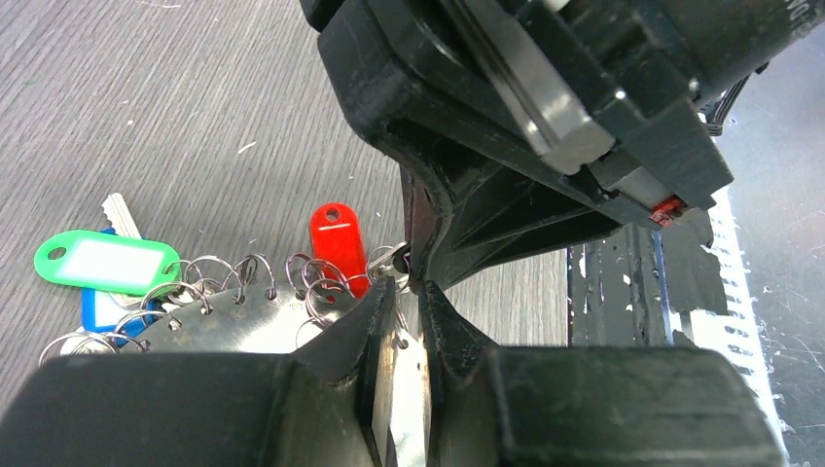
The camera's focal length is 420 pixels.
[request] Is 'go right' good advice for getting the gripper to the small silver key at <116, 209>, judging by the camera view?
[reply] no
[request] With the gripper at the image centre, which of its sides is less likely to bump the small silver key at <116, 209>, right or left?
[reply] right
